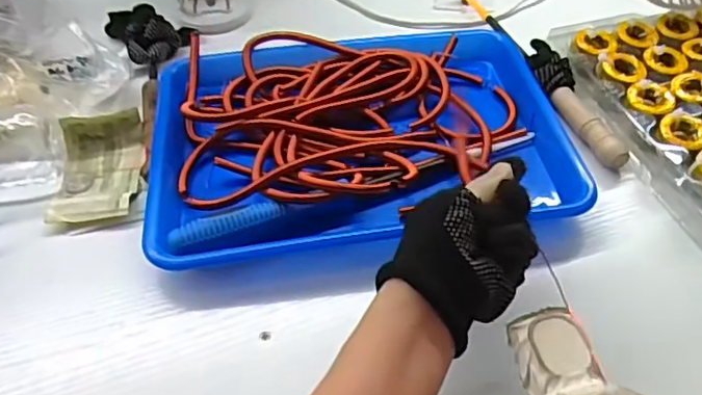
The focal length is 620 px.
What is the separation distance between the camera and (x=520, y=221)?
37.3 cm

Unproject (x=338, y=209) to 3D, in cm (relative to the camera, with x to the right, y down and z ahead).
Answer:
(-0.9, 0.9, 47.7)

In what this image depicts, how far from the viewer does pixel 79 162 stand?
54.9cm

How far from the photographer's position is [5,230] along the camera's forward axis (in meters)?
0.486

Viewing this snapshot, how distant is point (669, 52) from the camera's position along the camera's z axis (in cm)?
56.1

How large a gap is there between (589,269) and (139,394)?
1.101 feet

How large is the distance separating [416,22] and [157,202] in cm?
36.8

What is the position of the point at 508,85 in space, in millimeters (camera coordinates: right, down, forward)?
(147, -104, 575)

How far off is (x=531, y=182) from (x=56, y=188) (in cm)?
38.5

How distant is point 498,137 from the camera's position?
53.2cm

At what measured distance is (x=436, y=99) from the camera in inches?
22.08

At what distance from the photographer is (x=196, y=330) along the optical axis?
1.384 ft

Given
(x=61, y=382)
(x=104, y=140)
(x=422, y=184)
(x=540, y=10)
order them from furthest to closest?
(x=540, y=10), (x=104, y=140), (x=422, y=184), (x=61, y=382)

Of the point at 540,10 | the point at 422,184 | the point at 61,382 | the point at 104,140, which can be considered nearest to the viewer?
the point at 61,382

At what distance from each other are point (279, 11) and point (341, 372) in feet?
1.658

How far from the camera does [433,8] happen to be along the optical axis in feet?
2.322

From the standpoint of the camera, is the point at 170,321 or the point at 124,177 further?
the point at 124,177

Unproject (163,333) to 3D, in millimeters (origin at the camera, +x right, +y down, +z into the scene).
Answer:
(-124, 90, 421)

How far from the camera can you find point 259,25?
692 mm

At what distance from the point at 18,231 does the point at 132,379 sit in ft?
0.555

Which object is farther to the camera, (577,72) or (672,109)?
(577,72)

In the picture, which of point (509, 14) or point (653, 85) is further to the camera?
point (509, 14)

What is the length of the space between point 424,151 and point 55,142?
30.4 centimetres
